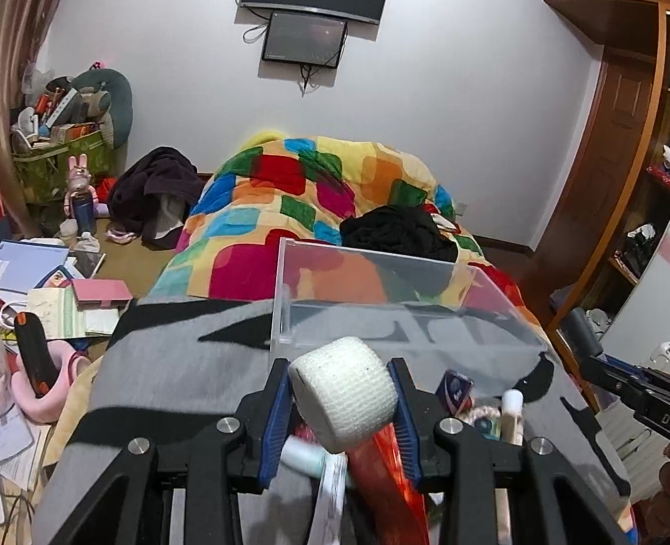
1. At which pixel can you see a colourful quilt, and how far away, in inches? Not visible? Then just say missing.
(301, 202), 31.5 inches
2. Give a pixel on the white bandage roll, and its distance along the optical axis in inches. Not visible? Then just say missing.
(344, 400), 3.5 inches
